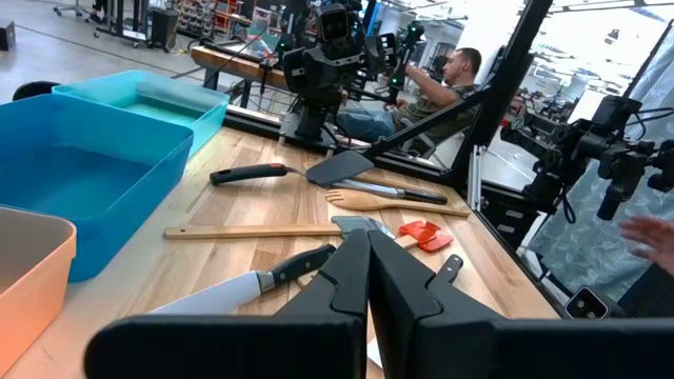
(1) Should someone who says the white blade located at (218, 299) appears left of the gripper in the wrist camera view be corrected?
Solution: no
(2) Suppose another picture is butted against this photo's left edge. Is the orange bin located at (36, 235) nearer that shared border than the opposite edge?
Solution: yes
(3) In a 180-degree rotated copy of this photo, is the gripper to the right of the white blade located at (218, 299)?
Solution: no
